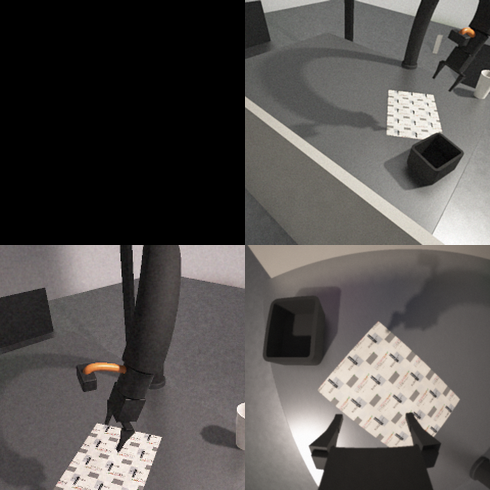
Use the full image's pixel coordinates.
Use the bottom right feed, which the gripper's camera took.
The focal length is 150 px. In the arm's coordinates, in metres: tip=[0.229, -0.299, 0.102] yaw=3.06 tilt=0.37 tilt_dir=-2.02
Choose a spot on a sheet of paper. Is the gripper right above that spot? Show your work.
Sheet of paper: at (388, 389)
Spot straight below the gripper: (362, 396)
Offset right in the picture: about 0.059 m
Offset up in the picture: about 0.015 m
Picture right, in the arm's axes = (cos(yaw), sin(yaw)) = (cos(3.06), sin(3.06)) = (-0.997, 0.082)
Picture up, in the arm's axes = (-sin(yaw), cos(yaw)) = (-0.082, -0.997)
Move = offset right * picture right + offset up * picture up = 0.059 * (-0.997, 0.082) + 0.015 * (-0.082, -0.997) = (-0.060, -0.010) m
Goal = tip + move = (0.229, -0.299) + (-0.060, -0.010) = (0.169, -0.309) m
Length of the move = sqrt((-0.060)^2 + (-0.010)^2) = 0.061 m
Lined up (within 0.02 m)? 0.061 >= 0.02, so no
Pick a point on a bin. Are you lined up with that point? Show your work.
Bin: at (295, 331)
Spot straight below the gripper: (362, 396)
Offset right in the picture: about -0.156 m
Offset up in the picture: about 0.150 m
Picture right, in the arm's axes = (cos(yaw), sin(yaw)) = (cos(3.06), sin(3.06)) = (-0.997, 0.082)
Picture up, in the arm's axes = (-sin(yaw), cos(yaw)) = (-0.082, -0.997)
Move = offset right * picture right + offset up * picture up = -0.156 * (-0.997, 0.082) + 0.150 * (-0.082, -0.997) = (0.143, -0.162) m
Goal = tip + move = (0.229, -0.299) + (0.143, -0.162) = (0.372, -0.461) m
Length of the move = sqrt(0.143^2 + (-0.162)^2) = 0.216 m
Lined up (within 0.02 m)? 0.216 >= 0.02, so no
